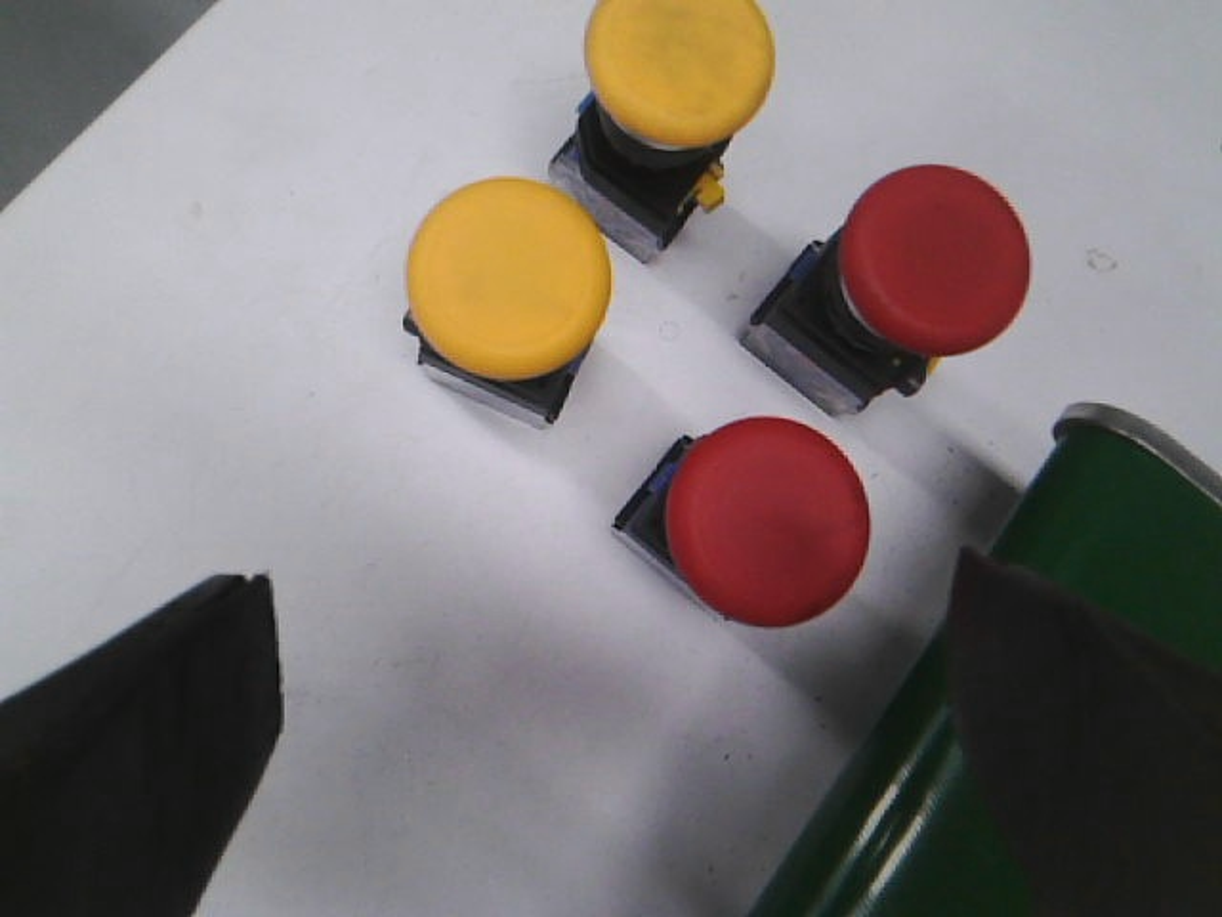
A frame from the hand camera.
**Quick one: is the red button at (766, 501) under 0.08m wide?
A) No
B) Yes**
B

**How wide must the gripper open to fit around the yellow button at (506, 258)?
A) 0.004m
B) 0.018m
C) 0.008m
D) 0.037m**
D

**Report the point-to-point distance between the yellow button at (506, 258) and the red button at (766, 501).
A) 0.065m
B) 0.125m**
A

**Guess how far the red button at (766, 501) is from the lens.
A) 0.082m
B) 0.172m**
B

